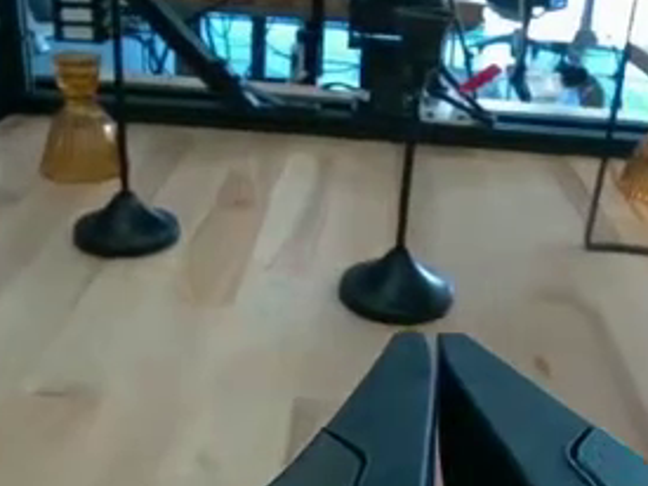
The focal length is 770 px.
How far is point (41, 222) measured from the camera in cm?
53.9

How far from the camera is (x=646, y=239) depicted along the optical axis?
0.560 m

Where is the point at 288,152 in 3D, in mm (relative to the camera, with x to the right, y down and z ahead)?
(-31, -82, 700)

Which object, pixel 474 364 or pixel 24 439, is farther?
pixel 24 439

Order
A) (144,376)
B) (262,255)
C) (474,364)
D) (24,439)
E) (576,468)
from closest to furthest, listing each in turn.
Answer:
(576,468), (474,364), (24,439), (144,376), (262,255)

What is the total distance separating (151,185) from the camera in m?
0.612

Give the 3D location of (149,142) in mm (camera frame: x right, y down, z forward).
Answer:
(-156, -91, 705)

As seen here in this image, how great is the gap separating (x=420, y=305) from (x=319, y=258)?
0.092 m

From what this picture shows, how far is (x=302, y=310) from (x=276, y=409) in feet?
0.304

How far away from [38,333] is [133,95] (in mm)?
409

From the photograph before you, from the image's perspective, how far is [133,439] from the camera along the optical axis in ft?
1.121

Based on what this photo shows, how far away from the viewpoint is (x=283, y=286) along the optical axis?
1.553ft

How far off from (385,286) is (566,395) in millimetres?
122

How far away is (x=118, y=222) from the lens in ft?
1.662

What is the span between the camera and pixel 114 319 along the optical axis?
43.1 cm

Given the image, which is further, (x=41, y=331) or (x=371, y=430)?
(x=41, y=331)

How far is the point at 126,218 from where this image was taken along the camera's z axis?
1.672 ft

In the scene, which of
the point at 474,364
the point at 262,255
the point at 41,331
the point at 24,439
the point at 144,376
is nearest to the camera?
the point at 474,364

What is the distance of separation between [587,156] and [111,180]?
17.24 inches

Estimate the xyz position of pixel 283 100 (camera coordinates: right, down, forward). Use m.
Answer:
(-0.038, -0.141, 0.765)

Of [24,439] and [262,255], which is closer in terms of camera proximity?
[24,439]

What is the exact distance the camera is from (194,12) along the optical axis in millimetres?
1690

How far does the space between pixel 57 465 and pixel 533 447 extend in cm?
29.5
